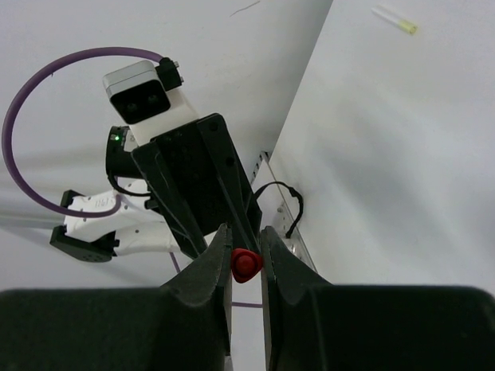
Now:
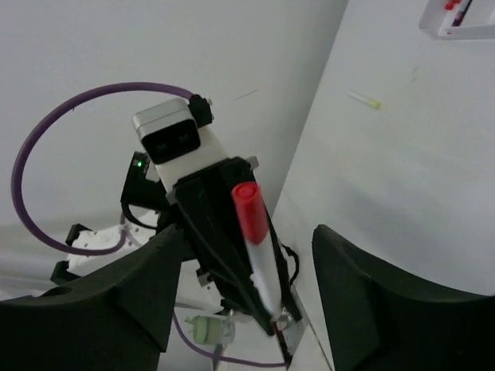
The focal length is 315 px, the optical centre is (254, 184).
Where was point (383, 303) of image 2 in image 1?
on the gripper
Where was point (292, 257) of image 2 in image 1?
[295, 198]
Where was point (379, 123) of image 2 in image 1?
[411, 54]
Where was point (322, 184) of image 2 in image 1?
[334, 121]
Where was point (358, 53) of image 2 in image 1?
out of view
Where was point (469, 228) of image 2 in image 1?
out of view
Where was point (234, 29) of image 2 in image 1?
out of view
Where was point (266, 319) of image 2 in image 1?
moved
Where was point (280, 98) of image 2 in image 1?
[285, 13]
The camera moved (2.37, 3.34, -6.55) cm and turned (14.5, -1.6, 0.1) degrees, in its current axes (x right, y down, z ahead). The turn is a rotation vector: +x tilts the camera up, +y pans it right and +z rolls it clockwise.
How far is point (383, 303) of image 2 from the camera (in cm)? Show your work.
Same point in image 1: it moves with the camera, so can't triangulate
Depth ≈ 7.1 cm
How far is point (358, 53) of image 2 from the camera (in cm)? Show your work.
Same point in image 1: out of view, so can't triangulate
Depth ≈ 65.4 cm
